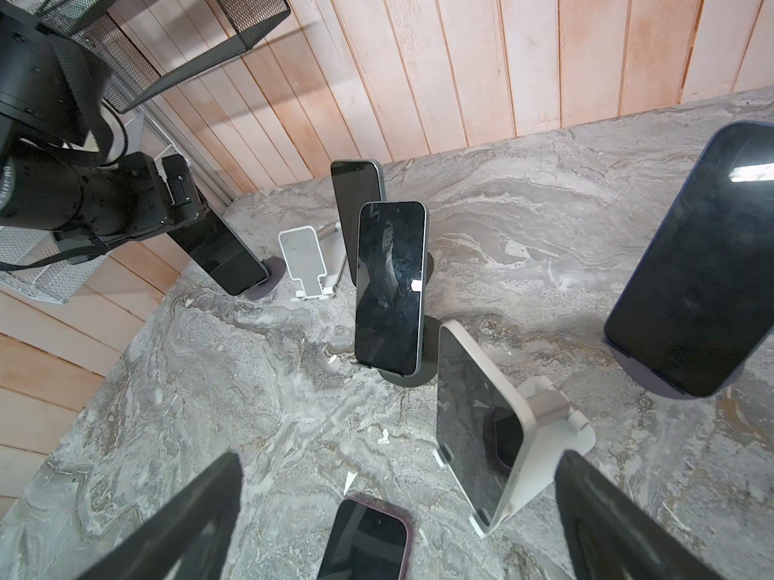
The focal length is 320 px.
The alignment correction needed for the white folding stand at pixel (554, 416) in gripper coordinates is 0.119 m right and 0.104 m down.
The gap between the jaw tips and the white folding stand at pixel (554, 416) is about 0.193 m.
